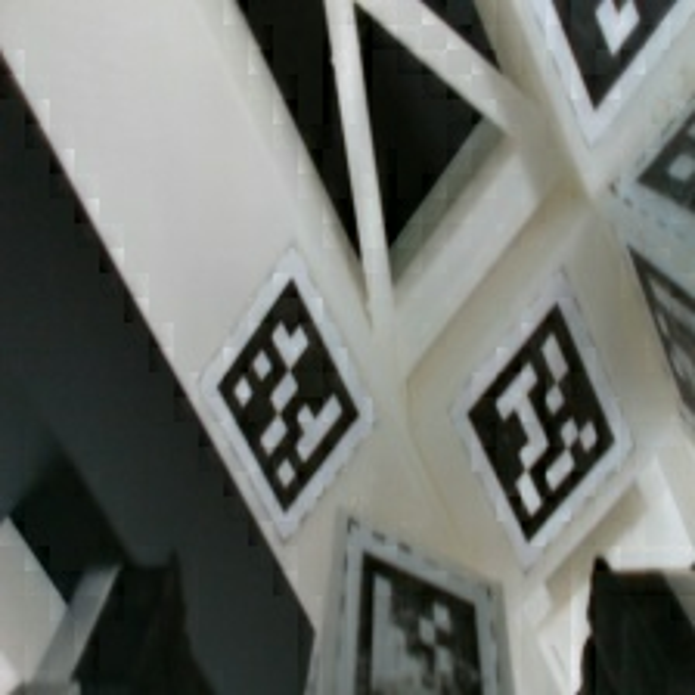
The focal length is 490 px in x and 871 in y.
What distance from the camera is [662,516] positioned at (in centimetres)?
18.4

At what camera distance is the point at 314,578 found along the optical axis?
101 mm

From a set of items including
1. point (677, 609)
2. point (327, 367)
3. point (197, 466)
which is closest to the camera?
point (677, 609)

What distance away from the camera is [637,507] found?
0.610 feet

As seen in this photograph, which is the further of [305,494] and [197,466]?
[197,466]

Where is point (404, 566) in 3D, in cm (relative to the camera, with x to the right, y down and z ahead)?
(0.9, 2.1, 8.2)

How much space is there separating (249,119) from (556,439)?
6.6 centimetres

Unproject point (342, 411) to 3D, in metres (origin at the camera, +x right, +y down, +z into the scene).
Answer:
(-0.002, 0.008, 0.095)

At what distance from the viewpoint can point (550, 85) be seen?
0.082 m

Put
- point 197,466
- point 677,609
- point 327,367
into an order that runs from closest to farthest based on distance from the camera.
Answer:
point 677,609 → point 327,367 → point 197,466

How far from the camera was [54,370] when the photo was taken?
203 mm

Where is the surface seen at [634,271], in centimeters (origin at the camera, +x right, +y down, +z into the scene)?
(4.8, -0.7, 8.3)

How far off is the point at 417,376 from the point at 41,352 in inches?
6.83

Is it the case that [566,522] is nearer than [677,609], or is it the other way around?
[677,609]

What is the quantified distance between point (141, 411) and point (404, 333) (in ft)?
0.475

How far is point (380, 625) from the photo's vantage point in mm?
75

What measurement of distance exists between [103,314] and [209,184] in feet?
0.433

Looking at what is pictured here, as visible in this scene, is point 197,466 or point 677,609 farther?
point 197,466

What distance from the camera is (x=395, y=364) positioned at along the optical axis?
3.90 inches

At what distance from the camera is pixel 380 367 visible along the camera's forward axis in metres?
0.096

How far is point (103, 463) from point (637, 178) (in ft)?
0.674

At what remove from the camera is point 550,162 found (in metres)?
0.091

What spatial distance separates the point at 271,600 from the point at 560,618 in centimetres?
12.0
